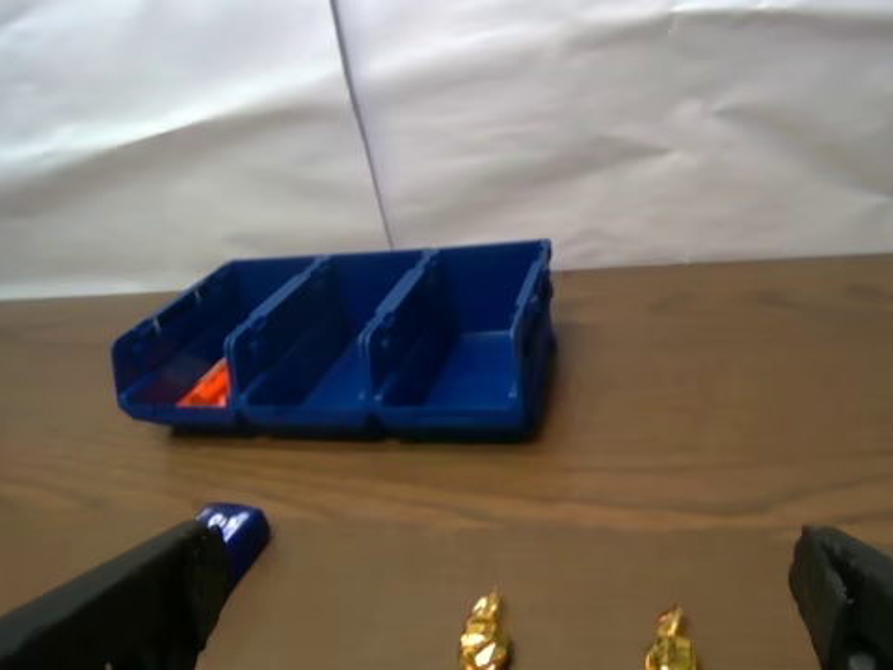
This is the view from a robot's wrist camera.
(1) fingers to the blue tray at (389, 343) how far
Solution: The separation between the fingertips and the blue tray at (389, 343) measures 12.6 inches.
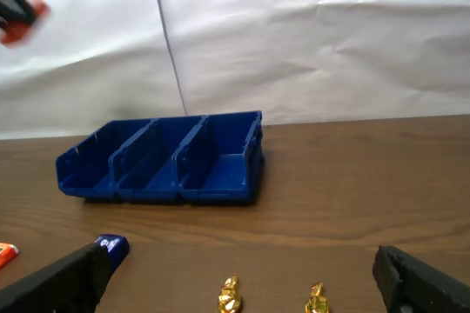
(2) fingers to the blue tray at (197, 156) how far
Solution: The separation between the fingertips and the blue tray at (197, 156) measures 13.7 inches.
